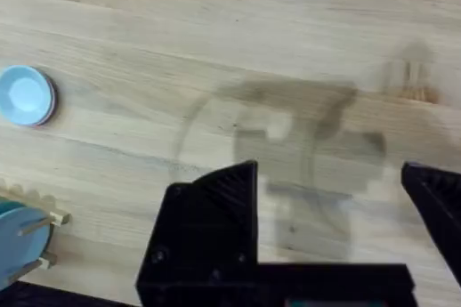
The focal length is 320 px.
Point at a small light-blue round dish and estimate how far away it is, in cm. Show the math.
Pixel: (25, 97)
Edges: (24, 66), (24, 125)
Size in the image = 125 - 66 = 59 px
Real size ≈ 8.0 cm
Distance from the camera = focal length * real size / size in the image = 320 * 8.0 / 59 = 43.4 cm
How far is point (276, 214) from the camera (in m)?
0.445
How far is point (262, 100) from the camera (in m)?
0.433
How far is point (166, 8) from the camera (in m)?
0.433
